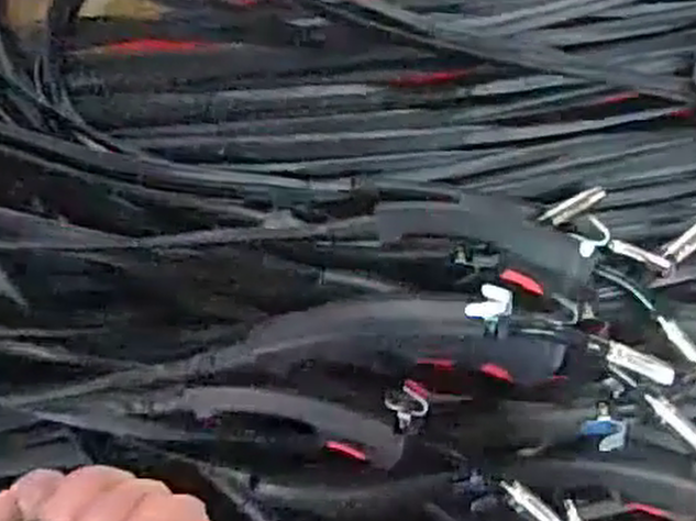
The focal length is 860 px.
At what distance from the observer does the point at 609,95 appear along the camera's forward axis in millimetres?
762

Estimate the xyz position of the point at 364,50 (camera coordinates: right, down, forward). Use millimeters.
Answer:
(18, -202, 813)

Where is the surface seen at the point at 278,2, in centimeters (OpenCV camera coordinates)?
(-6.4, -25.0, 83.4)

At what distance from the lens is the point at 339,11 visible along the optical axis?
0.818 metres

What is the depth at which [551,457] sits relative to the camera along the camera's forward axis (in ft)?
2.072

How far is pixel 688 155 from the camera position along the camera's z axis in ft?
2.386

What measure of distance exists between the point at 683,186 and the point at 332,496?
0.387 m

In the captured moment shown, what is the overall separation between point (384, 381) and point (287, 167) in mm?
250

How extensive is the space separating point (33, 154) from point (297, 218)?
0.870 feet

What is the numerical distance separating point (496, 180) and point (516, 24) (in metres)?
0.163

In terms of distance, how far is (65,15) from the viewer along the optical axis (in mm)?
869

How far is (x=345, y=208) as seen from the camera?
2.208 ft

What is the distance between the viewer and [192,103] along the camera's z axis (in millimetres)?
823

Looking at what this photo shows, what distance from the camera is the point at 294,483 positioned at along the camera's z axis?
629 millimetres

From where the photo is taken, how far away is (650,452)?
2.003ft

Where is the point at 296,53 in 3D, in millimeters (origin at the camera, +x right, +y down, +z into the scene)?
(-46, -198, 823)
